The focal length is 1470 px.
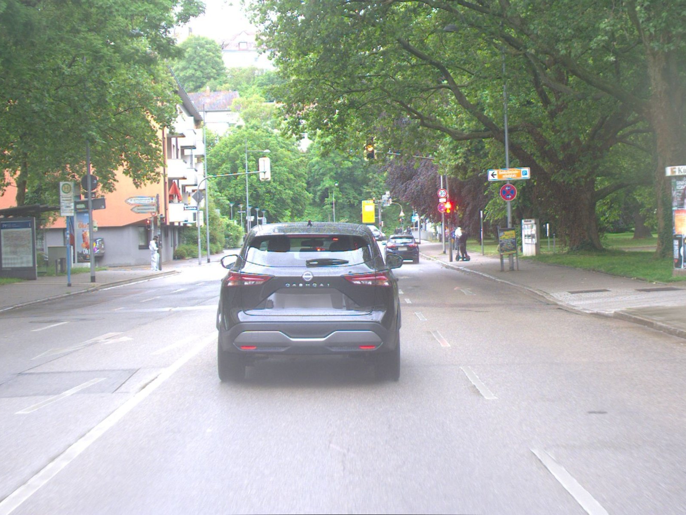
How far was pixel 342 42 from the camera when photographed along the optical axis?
164 ft

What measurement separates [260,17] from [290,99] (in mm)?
5273

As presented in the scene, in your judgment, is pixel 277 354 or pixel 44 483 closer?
pixel 44 483

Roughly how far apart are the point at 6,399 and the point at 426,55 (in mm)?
50294

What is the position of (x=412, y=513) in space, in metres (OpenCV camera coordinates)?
(0.39, 1.41, 8.17)

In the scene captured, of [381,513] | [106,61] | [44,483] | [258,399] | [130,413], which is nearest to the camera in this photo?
[381,513]

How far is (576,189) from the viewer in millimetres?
62355

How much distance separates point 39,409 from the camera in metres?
12.7

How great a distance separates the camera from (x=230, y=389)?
14314 millimetres

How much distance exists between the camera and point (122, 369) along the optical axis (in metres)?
16.3

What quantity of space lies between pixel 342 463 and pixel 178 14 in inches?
981

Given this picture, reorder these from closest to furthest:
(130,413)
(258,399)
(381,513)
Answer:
(381,513) → (130,413) → (258,399)

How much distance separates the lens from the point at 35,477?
907 cm

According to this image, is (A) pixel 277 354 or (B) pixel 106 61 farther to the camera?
(B) pixel 106 61

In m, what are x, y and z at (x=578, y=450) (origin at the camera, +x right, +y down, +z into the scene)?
(1.65, 1.34, 10.27)

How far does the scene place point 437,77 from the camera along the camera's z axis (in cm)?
6432

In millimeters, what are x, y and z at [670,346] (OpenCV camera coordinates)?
(4150, 1121, 18613)

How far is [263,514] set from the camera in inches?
319

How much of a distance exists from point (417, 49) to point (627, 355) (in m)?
43.7

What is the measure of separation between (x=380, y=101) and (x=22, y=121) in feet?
58.6

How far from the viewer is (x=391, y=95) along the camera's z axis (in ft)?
212

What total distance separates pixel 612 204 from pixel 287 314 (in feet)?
201

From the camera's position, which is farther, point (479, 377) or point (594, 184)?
point (594, 184)
